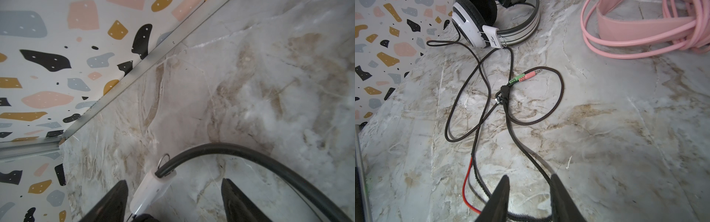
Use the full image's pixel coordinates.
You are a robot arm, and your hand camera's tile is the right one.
Of pixel column 565, row 65 and pixel column 450, row 74, which sits deeper in the scene?
Pixel column 450, row 74.
pixel column 536, row 72 further from lens than pixel column 671, row 114
Yes.
distance from camera to pixel column 434, row 116? A rough figure will do. Write numbers in words.
Thirty-one centimetres.
For this image, determine the depth of pixel column 443, row 137. A rough figure will do. Write numbers in words.
Twenty-seven centimetres.
Distance from pixel column 434, row 116 to pixel column 450, row 74? A rough figure will do. Write numbers in words.
Twelve centimetres.
what's the real distance pixel column 565, row 65 to pixel column 536, row 72
A rough figure will do. Write numbers in words.
Six centimetres.
What depth does the camera see pixel column 567, row 87 at? A rough figure will do. Write numbers in words.
Twenty-one centimetres.
